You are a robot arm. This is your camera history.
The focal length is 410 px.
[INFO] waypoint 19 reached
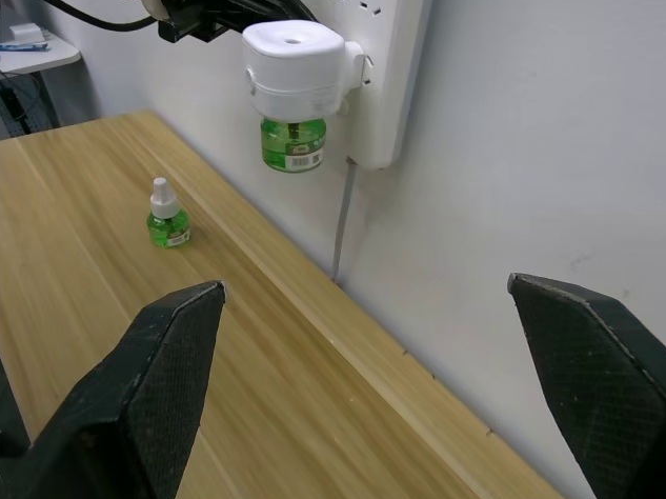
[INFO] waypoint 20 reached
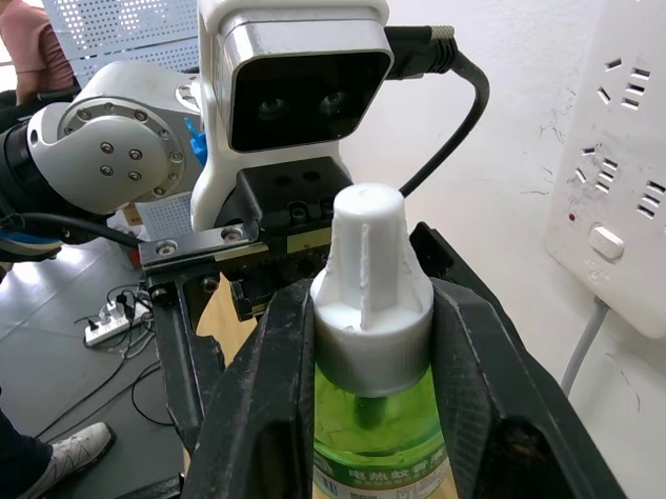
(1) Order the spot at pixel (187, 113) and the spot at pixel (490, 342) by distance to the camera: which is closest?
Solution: the spot at pixel (490, 342)
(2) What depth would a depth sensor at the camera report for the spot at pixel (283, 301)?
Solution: 8.4 centimeters
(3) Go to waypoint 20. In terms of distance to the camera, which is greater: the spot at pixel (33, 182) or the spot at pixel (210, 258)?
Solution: the spot at pixel (33, 182)
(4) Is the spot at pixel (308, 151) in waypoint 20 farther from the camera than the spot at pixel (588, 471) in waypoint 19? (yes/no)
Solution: yes
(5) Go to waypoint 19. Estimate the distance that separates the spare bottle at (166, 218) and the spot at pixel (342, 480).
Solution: 31.7 centimeters
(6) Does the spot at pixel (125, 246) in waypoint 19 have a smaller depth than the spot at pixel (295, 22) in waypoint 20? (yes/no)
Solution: no
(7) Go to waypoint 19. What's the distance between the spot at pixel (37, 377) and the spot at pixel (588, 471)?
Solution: 43.2 centimeters
